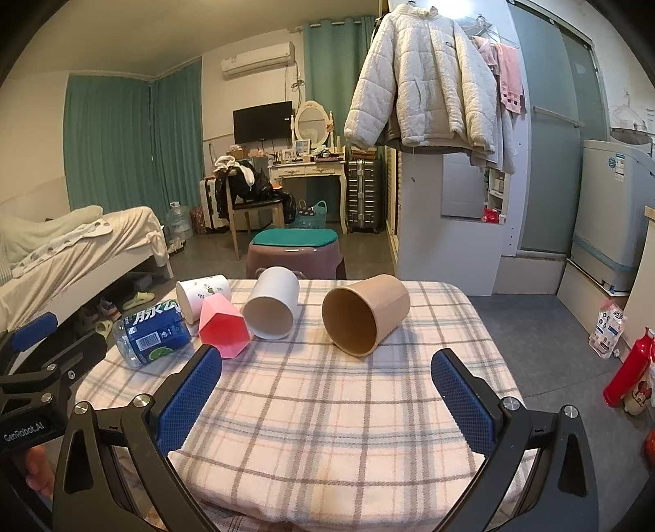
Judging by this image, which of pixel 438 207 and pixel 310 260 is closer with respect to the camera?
pixel 310 260

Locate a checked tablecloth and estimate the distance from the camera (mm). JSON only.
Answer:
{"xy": [327, 409], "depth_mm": 231}

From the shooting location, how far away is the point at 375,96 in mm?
789

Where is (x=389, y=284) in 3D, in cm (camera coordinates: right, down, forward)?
(7.8, 1.2, 31.0)

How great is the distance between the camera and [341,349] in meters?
0.311

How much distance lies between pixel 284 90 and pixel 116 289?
2.609 meters

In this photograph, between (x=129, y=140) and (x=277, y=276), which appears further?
(x=129, y=140)

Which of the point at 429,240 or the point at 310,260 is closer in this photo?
the point at 310,260

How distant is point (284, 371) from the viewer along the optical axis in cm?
28.1

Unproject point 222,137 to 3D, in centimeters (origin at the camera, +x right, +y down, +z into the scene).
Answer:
(-131.2, -172.0, 262.6)

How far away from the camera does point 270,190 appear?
5.935 feet

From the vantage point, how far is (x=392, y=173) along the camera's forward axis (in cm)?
191.0

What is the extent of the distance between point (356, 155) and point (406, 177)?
1.249 m

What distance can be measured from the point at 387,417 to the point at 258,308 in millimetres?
203

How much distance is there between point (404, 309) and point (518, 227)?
4.288 ft

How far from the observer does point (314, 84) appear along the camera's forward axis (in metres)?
2.186

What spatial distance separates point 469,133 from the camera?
0.757m

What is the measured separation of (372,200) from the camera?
2.277m
